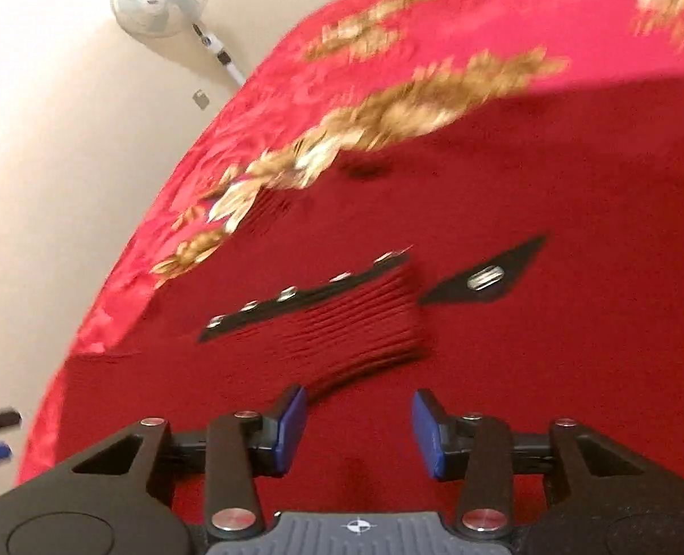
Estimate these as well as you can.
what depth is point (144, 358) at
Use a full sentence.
From the viewpoint of this photo, point (144, 358) is 33.0 cm away.
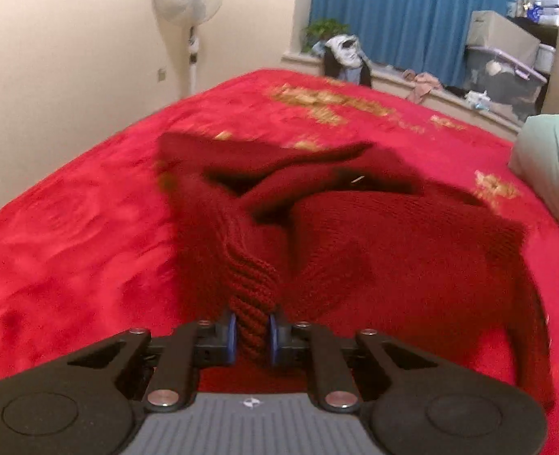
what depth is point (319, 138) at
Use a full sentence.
From the viewpoint of this photo, point (319, 138) is 68.2 cm away.
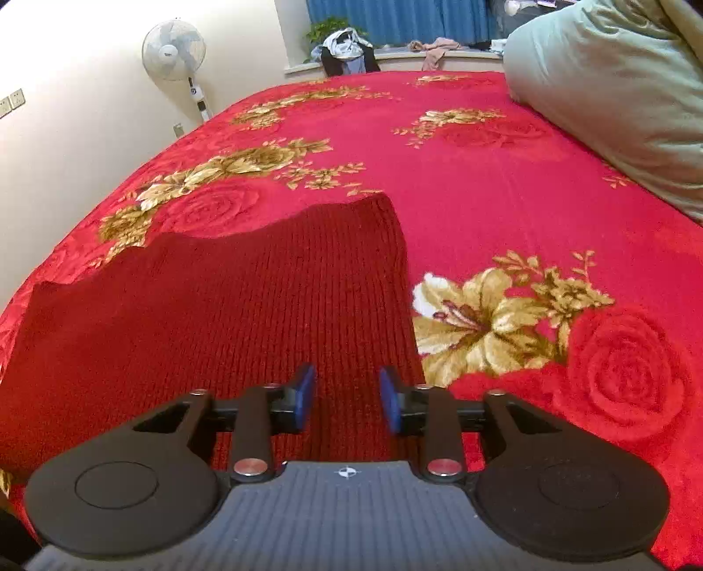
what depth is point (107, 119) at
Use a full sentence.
From the viewpoint of this photo, point (107, 119) is 128.4 cm away.
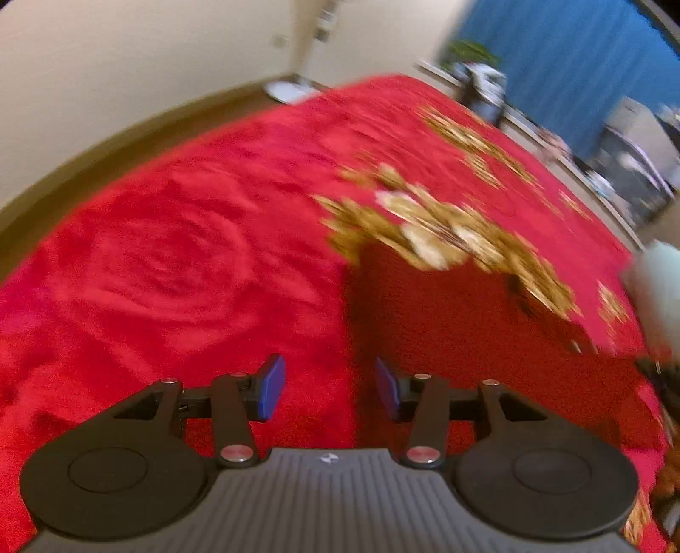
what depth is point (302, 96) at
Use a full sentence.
From the viewpoint of this photo, point (302, 96) is 160.0 cm away.
